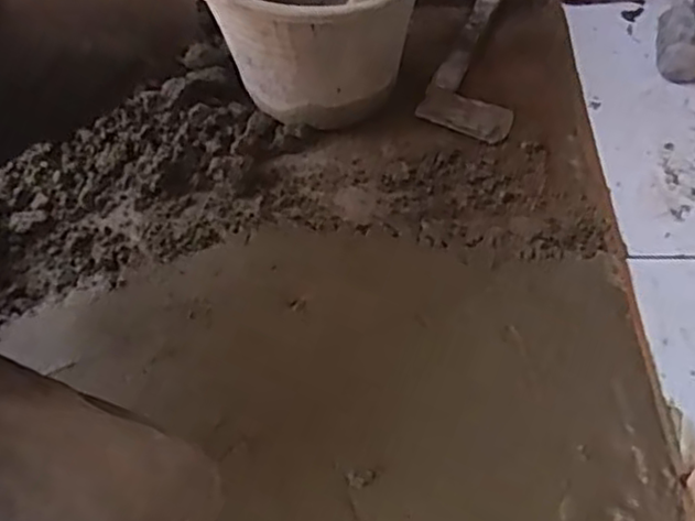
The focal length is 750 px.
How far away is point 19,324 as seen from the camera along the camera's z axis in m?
0.777

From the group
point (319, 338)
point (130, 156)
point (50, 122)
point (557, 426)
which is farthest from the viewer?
point (130, 156)

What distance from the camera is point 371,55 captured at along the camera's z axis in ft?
2.729

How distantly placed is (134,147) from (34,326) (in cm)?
26.3

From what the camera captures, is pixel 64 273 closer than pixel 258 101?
Yes

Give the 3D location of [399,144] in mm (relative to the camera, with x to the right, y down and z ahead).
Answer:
(65, -145, 927)

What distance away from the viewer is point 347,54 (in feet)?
2.735

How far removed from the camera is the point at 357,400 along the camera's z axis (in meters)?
0.682

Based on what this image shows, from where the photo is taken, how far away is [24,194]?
0.899 metres

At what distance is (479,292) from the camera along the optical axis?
75.0 centimetres

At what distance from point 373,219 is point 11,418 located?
0.462 m

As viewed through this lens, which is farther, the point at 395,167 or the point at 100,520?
the point at 395,167

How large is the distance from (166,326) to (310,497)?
0.239m

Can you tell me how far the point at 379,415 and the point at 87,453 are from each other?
28.1 cm

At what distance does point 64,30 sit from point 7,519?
0.352m

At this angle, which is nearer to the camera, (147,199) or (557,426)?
(557,426)

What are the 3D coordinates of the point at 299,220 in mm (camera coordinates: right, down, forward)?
(-55, -45, 850)

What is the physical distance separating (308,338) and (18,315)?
11.97 inches

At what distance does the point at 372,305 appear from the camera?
75.4 cm

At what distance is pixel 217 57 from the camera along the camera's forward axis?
99.6cm

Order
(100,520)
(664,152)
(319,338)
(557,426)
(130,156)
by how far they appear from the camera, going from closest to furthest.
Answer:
1. (100,520)
2. (557,426)
3. (319,338)
4. (664,152)
5. (130,156)

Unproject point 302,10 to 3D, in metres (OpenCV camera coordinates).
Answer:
(-0.047, -0.258, 0.763)

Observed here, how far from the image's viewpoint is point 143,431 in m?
0.504
